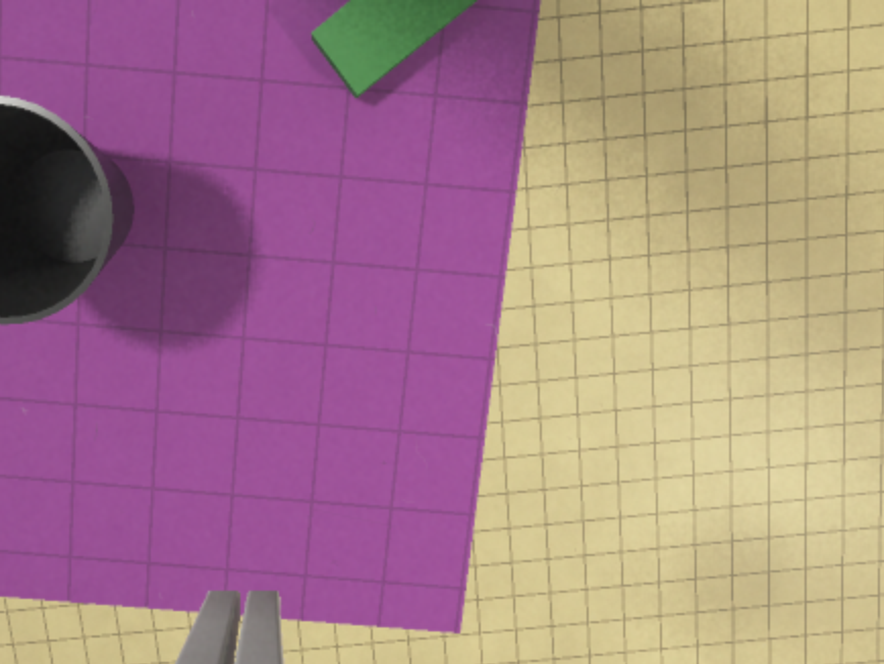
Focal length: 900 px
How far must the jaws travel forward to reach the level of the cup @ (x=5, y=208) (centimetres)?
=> Roughly 35.4 centimeters.
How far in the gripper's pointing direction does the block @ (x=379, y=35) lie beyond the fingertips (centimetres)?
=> Close to 35.4 centimeters.
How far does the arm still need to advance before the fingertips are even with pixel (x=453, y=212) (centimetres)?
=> 37.2 centimeters in the pointing direction.
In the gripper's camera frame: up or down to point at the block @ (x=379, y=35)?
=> Up, in the image.
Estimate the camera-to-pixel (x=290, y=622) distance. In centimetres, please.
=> The camera is 52.6 centimeters from pixel (x=290, y=622).
